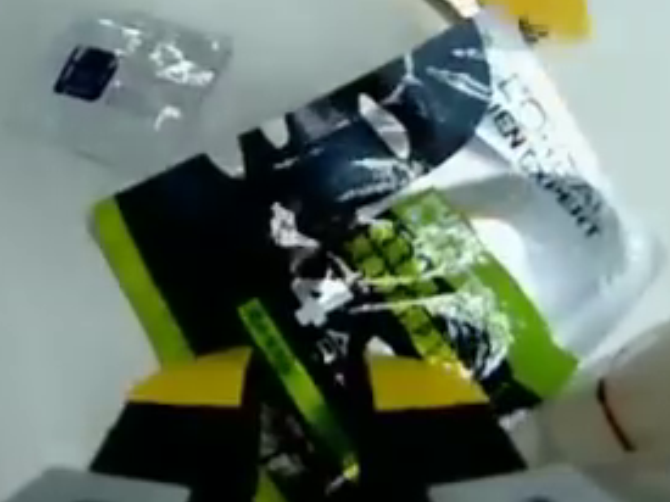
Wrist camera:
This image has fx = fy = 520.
The range from the camera to the spot at pixel (339, 191) is 15.1 cm.
Comparing how far the spot at pixel (632, 137) and the spot at pixel (332, 488) are from the camera, the farther is the spot at pixel (632, 137).
In camera coordinates, the spot at pixel (86, 193) has a depth of 14.3 cm.
In camera coordinates, the spot at pixel (32, 198) has a depth of 13.9 cm.
The direct distance between the spot at pixel (339, 191) and the spot at pixel (632, 137) works out to 12.7 cm.
The spot at pixel (320, 76) has a depth from the camera of 17.2 cm.
From the viewpoint of this photo, the spot at pixel (79, 264) is 13.4 cm away.
The straight-line distance between the spot at pixel (32, 198) and the spot at pixel (332, 488) is 12.0 cm.
